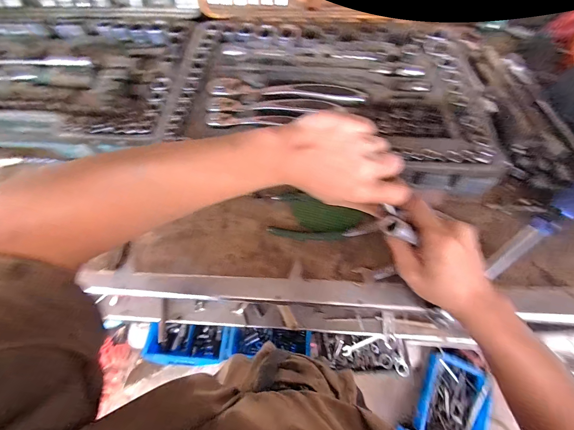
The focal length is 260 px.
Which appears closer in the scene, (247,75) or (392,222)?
(392,222)

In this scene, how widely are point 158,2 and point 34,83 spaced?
287 mm

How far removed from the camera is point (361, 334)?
105.2 centimetres

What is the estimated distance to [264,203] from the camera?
388mm

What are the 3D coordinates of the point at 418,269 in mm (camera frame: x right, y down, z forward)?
(129, 53, 259)

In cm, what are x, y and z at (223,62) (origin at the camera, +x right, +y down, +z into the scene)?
(-11.4, -27.3, 47.0)

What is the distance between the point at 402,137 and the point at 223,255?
0.299 meters

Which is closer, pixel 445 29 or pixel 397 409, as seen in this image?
pixel 445 29

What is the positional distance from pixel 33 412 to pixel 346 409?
1.179ft

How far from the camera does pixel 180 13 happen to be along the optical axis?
21.60 inches

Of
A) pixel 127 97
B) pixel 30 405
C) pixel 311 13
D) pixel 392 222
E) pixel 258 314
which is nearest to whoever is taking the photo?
pixel 30 405

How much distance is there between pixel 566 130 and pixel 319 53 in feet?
1.345

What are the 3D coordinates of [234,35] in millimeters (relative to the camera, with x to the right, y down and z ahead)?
(-99, -341, 500)

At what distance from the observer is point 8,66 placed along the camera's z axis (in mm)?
493

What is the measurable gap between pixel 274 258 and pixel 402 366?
0.959 meters

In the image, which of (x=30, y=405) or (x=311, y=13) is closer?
(x=30, y=405)

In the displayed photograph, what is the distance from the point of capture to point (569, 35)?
0.491m

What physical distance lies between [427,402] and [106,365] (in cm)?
144.1

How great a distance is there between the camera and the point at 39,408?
0.158m

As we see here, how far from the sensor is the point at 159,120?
409mm

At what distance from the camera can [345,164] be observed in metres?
0.234

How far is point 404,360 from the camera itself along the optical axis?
1.009m

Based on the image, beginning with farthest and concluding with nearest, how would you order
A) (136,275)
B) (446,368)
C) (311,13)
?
(446,368) > (311,13) > (136,275)
